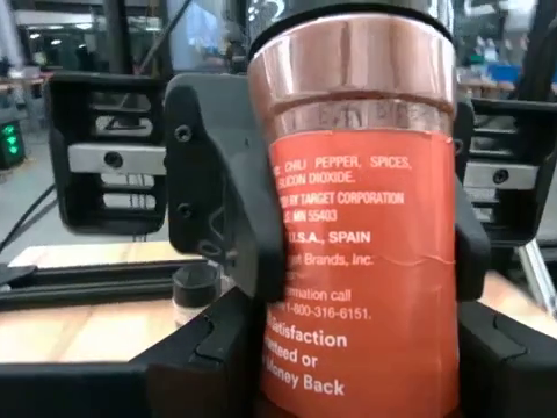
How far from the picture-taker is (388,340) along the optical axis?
59 mm

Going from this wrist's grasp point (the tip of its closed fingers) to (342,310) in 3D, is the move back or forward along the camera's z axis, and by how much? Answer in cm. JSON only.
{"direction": "back", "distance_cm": 4.8}

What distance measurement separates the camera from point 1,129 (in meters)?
4.130

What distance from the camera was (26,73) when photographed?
4864 millimetres

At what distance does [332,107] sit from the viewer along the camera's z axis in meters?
0.064

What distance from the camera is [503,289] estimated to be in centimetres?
52.4

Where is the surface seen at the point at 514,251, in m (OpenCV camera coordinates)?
(0.364, 0.065, 0.556)

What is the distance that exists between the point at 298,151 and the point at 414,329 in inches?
1.41

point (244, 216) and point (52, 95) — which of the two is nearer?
point (244, 216)

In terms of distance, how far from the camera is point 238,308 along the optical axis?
7.8 cm

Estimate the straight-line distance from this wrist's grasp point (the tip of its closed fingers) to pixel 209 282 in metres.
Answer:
0.254

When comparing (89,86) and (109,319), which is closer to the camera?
(89,86)

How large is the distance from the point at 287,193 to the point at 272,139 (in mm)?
12

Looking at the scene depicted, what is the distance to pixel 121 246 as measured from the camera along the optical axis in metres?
0.644

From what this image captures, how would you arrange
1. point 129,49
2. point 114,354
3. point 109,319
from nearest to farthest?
1. point 114,354
2. point 109,319
3. point 129,49

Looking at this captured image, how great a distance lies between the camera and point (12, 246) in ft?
8.390

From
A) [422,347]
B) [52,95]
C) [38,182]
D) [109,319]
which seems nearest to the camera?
[422,347]

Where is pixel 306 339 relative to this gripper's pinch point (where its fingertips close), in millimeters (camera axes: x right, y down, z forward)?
(-11, 2, -45)

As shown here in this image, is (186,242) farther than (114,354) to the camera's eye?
No

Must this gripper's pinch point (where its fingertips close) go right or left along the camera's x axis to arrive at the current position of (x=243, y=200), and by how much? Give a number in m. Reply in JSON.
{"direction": "left", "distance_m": 0.023}

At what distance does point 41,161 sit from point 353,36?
5.388 meters

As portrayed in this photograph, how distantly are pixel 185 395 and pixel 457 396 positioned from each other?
0.159 feet

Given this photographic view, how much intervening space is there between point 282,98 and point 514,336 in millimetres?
58

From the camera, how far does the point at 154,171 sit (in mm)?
148

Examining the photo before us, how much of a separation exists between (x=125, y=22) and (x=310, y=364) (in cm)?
93.9

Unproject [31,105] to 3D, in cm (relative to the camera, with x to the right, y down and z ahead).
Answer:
(-322.1, -136.1, 507.0)

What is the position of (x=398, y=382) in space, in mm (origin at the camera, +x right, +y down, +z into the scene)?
(19, 28, 59)
